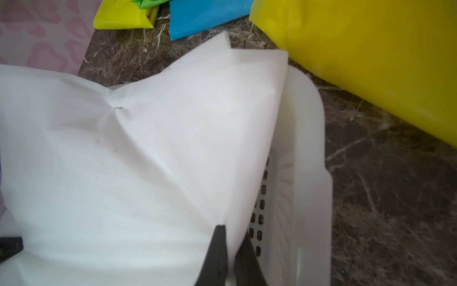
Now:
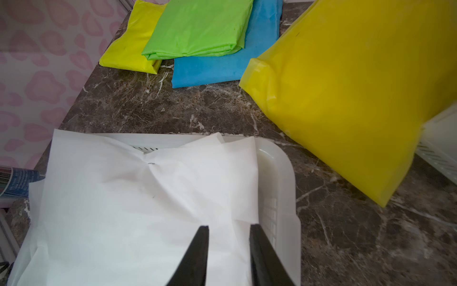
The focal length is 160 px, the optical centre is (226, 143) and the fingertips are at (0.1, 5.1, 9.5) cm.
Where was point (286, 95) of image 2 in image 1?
[315, 17]
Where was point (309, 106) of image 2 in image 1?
[347, 27]
